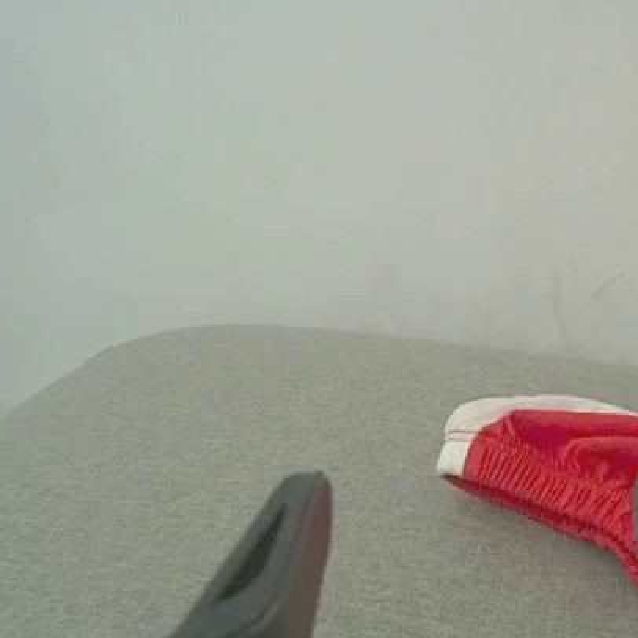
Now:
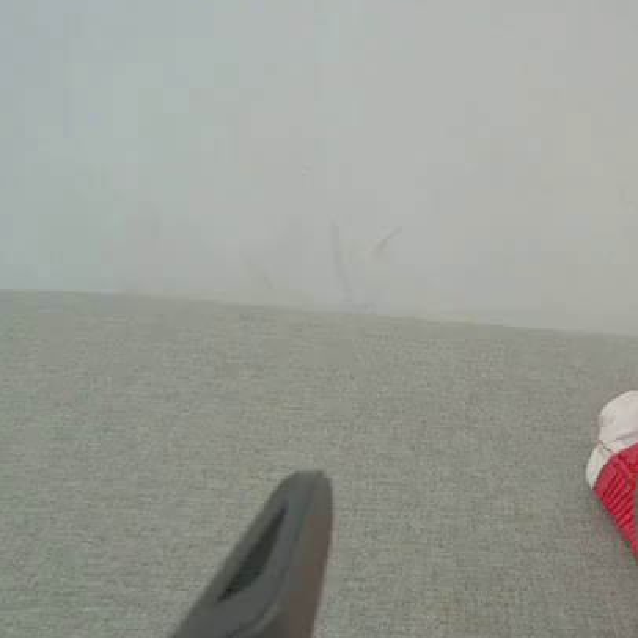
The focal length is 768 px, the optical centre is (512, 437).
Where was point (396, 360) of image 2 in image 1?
[627, 409]
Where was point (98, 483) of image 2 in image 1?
[366, 513]
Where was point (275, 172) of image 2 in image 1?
[507, 220]
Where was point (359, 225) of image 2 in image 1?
[581, 270]
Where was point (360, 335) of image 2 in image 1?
[589, 381]
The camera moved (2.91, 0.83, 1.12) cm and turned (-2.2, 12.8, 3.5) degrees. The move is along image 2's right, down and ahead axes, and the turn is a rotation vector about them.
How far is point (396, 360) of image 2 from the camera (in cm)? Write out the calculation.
In image 1: (627, 409)
Lens distortion: small
Without the rotation = (627, 409) rotated by (2.2, -12.8, -3.5) degrees = (452, 378)
Parallax in x = 452 − 396 = 56 px
Pixels from centre = 452 − 512 = -60 px
Depth = (focal length × move right − pixels from centre × move ahead) / parallax = (768 × 2.91 − (-60) × 1.12) / 56 = (2234.88 − (-67.2)) / 56 = 2302.08 / 56 = 41.1 cm
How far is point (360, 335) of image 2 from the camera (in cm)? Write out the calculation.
In image 1: (589, 381)
Lens distortion: small
Without the rotation = (589, 381) rotated by (2.2, -12.8, -3.5) degrees = (412, 352)
Parallax in x = 412 − 360 = 52 px
Pixels from centre = 412 − 512 = -100 px
Depth = (focal length × move right − pixels from centre × move ahead) / parallax = (768 × 2.91 − (-100) × 1.12) / 52 = (2234.88 − (-112)) / 52 = 2346.88 / 52 = 45.1 cm
